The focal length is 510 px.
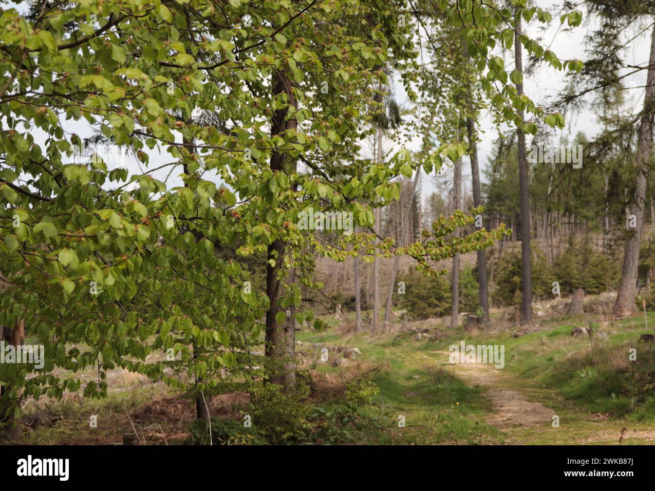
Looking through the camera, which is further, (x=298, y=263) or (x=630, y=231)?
(x=630, y=231)

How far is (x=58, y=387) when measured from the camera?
16.0 ft

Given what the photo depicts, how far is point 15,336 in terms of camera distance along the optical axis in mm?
8438

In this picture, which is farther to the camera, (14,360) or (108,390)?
(108,390)

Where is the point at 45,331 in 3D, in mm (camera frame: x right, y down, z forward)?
(-2255, 684, 4107)

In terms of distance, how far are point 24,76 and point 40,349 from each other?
9.47 feet

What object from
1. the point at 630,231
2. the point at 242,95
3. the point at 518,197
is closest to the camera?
the point at 242,95

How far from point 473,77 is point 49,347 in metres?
9.84

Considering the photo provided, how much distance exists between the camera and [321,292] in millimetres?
8148

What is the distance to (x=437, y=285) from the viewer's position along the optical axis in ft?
104

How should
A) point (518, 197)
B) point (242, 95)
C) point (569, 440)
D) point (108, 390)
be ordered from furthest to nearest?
1. point (518, 197)
2. point (108, 390)
3. point (569, 440)
4. point (242, 95)

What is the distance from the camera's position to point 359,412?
10.3m

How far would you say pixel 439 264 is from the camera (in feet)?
182

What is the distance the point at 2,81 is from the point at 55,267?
1503mm

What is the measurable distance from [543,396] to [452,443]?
4.05 meters

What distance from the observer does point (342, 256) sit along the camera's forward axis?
7622mm

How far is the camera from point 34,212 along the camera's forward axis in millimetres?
4036

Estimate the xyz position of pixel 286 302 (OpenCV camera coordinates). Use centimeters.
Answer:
(-36, 50, 453)

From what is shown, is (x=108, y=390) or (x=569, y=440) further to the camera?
(x=108, y=390)

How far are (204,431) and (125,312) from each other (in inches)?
134

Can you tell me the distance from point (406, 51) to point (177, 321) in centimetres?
708

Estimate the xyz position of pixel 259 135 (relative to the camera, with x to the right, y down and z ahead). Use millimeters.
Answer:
(-536, -860, 4037)

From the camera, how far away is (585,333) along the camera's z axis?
52.8 ft
